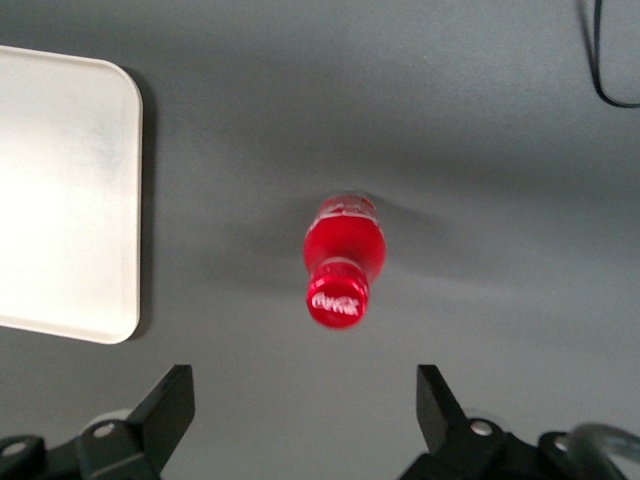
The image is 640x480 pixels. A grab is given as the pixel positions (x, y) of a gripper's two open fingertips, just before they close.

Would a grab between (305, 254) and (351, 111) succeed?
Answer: No

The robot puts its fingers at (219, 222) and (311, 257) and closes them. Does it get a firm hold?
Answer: No

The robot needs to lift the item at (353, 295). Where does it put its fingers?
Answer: [[291, 271], [389, 283]]

